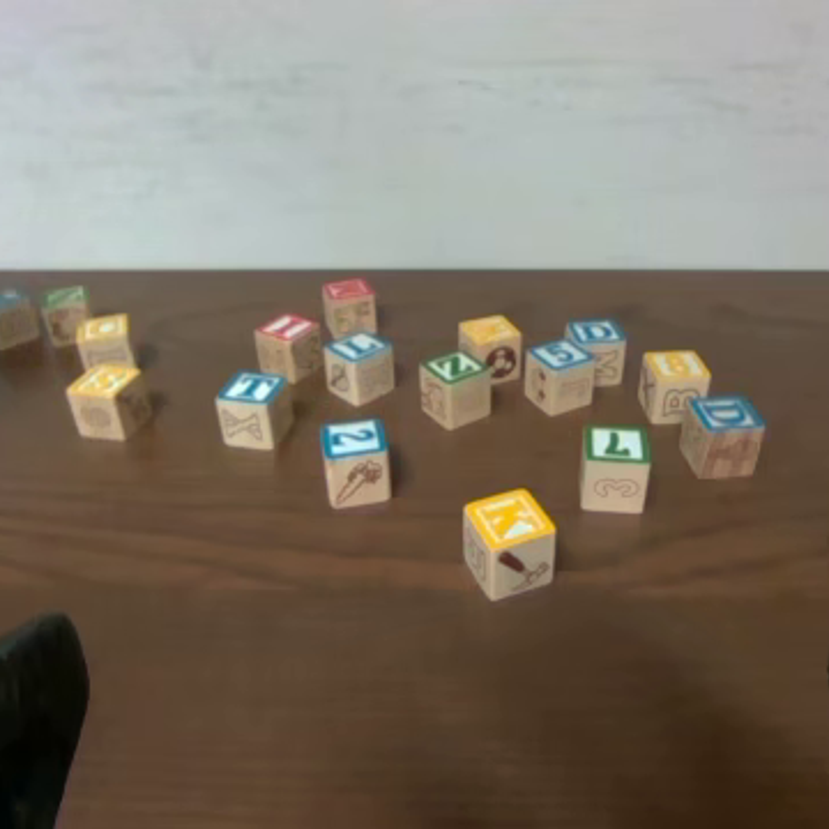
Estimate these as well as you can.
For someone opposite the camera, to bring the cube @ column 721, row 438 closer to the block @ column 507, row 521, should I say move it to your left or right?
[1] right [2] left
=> 1
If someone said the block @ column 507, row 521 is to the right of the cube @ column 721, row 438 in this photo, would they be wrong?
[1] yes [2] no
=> 1
